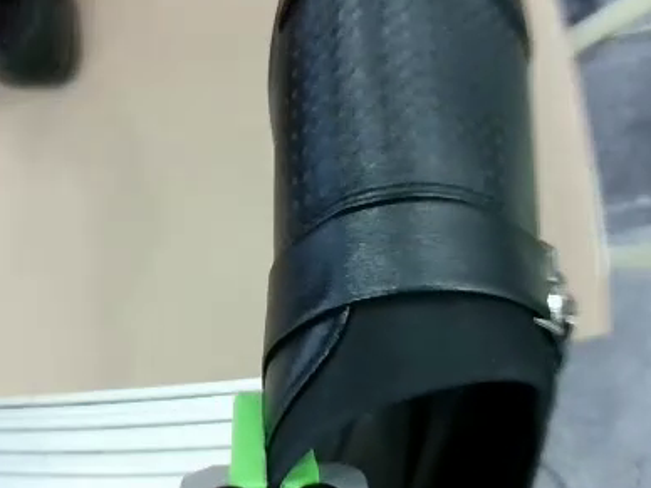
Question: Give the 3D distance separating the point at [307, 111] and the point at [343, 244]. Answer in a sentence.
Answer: The actual distance between the point at [307, 111] and the point at [343, 244] is close to 1.4 inches.

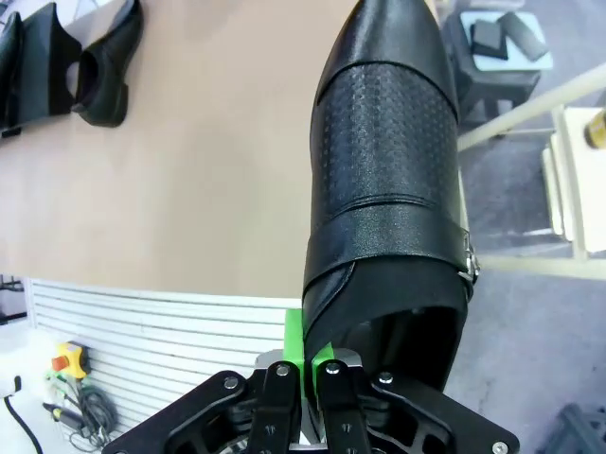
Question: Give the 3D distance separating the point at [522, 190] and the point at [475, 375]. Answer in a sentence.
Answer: The actual distance between the point at [522, 190] and the point at [475, 375] is close to 30.3 inches.

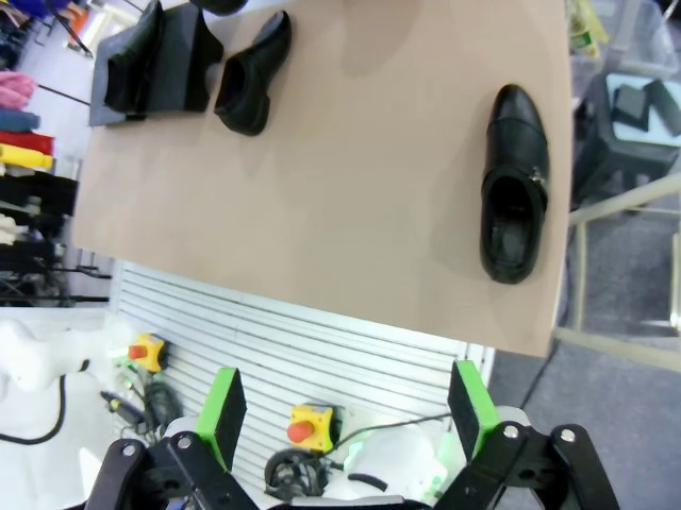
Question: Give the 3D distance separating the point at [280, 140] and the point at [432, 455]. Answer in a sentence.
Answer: The actual distance between the point at [280, 140] and the point at [432, 455] is close to 24.2 inches.

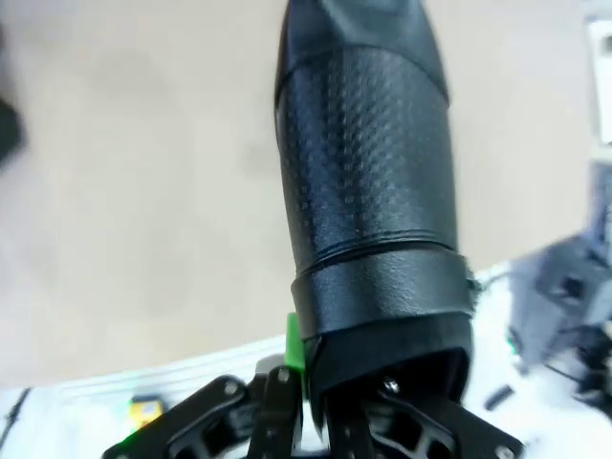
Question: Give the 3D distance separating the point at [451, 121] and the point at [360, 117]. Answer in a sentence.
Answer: The actual distance between the point at [451, 121] and the point at [360, 117] is close to 10.7 inches.

